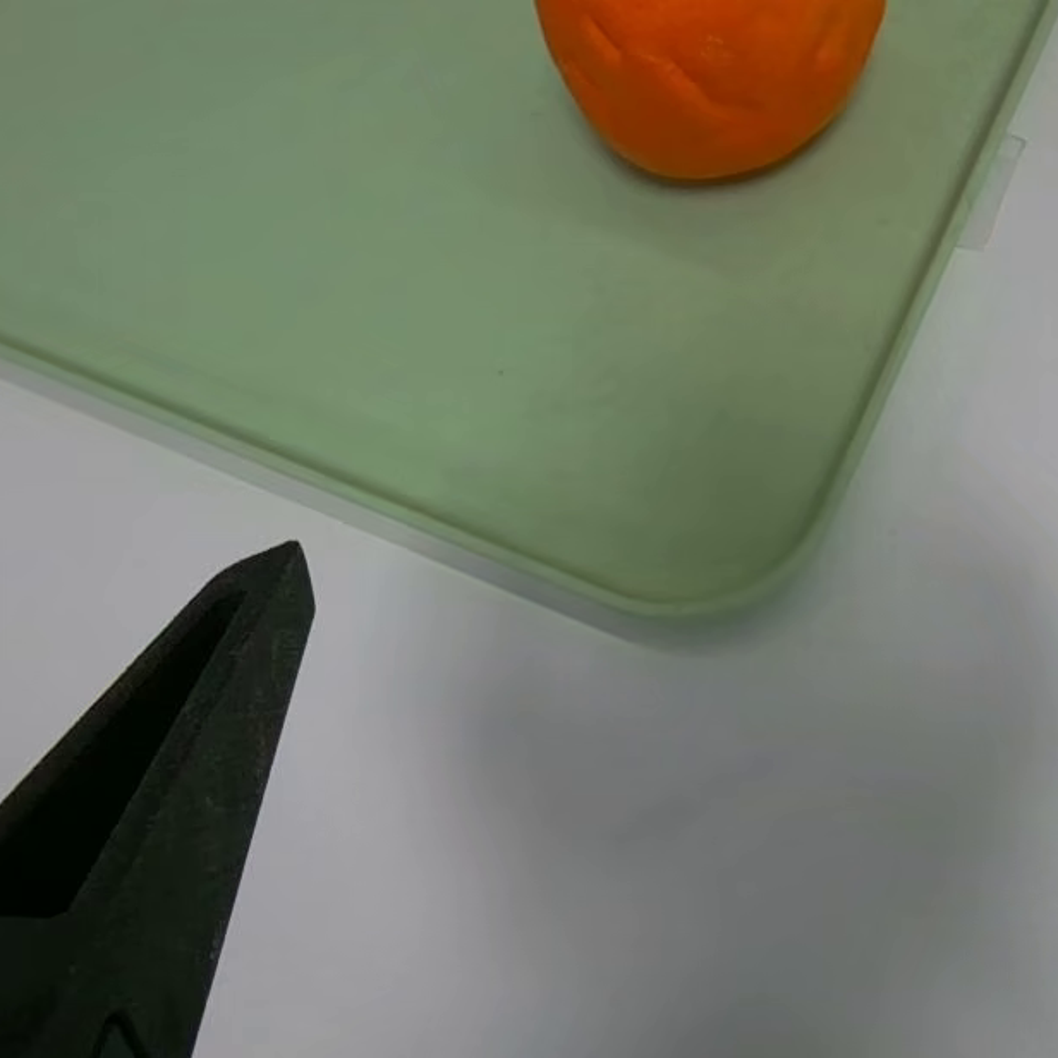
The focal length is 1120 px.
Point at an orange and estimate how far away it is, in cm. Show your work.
Location: (711, 79)
Endpoints: (569, 91), (851, 91)
Size in pixels = 851 − 569 = 282 px
True size ≈ 5.9 cm
Distance from the camera = focal length × true size ÷ size in pixels = 1120 × 5.9 ÷ 282 = 23.4 cm
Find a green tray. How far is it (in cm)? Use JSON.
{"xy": [303, 292], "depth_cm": 28.0}
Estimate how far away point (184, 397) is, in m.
0.28
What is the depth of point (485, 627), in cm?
24.8
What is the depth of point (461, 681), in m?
0.25
